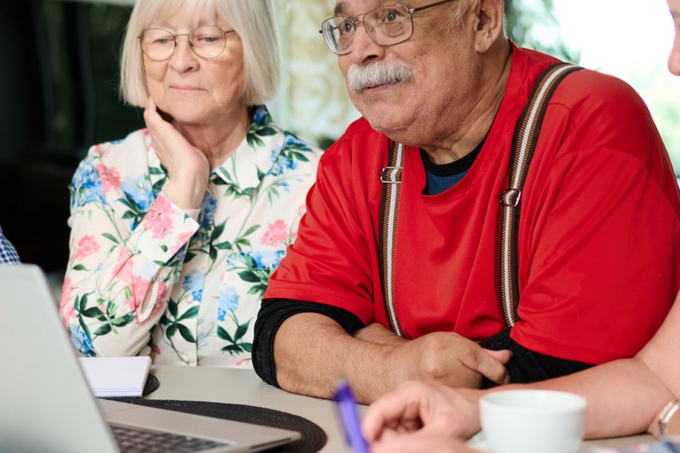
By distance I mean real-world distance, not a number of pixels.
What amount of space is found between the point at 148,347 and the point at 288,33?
178 inches

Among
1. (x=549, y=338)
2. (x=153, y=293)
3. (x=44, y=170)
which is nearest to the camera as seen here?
(x=549, y=338)

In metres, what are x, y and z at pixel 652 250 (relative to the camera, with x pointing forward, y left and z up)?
(1.67, -0.43, -0.03)

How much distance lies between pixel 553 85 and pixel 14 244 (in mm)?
3416

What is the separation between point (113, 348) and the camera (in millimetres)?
2068

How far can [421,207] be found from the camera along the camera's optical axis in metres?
1.87

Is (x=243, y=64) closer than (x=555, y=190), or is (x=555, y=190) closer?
(x=555, y=190)

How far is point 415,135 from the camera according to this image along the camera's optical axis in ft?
6.12

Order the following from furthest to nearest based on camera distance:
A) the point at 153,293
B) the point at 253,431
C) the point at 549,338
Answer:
the point at 153,293 → the point at 549,338 → the point at 253,431

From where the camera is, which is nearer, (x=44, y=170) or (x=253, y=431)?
(x=253, y=431)

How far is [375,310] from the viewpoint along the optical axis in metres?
1.93

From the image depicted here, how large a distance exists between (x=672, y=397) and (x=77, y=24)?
13.4ft

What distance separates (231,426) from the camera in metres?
1.35

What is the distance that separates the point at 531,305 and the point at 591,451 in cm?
46

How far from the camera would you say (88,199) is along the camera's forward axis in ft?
7.40

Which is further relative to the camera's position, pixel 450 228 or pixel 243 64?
pixel 243 64

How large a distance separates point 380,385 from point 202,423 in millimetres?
284

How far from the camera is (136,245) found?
2076 millimetres

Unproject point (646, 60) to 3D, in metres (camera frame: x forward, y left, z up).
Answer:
(8.34, -2.13, 1.15)

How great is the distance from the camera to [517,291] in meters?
1.77

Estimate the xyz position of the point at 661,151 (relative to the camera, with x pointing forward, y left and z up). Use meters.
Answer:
(1.78, -0.48, 0.11)

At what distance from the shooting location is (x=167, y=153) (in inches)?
87.2

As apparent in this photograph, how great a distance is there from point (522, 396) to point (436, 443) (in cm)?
22
